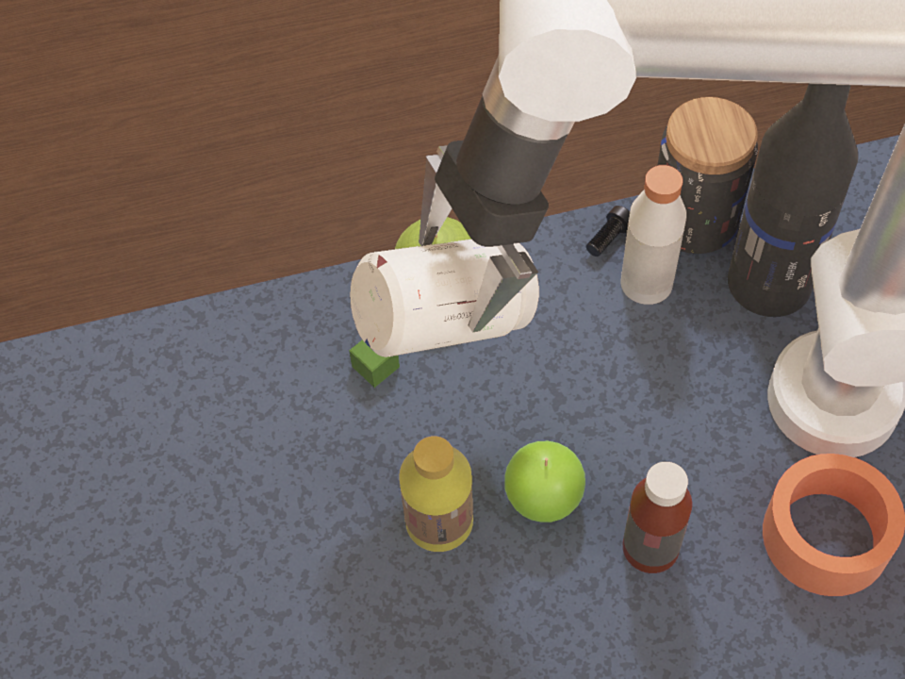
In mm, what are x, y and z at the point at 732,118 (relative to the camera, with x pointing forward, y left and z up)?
(1176, -240, 189)

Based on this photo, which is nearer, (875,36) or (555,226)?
(875,36)

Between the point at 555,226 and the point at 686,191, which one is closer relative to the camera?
the point at 686,191

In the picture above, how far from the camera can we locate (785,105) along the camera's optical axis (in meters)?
2.322

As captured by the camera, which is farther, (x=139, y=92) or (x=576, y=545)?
(x=139, y=92)

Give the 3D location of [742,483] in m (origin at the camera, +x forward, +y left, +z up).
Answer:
(1.141, -0.241, -0.120)

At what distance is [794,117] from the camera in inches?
41.36

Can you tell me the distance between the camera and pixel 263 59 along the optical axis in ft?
7.900

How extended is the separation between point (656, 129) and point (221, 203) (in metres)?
0.734

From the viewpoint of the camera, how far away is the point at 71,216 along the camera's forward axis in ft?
7.350

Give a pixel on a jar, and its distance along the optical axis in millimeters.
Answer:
(430, 297), 996 millimeters

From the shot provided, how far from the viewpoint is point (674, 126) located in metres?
1.173

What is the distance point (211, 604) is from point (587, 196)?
128.6 cm

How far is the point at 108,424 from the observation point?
3.893 feet

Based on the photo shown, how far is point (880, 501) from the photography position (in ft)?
3.561

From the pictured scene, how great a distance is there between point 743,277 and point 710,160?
0.376 feet

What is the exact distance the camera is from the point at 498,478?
3.772ft

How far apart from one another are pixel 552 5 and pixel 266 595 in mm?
535
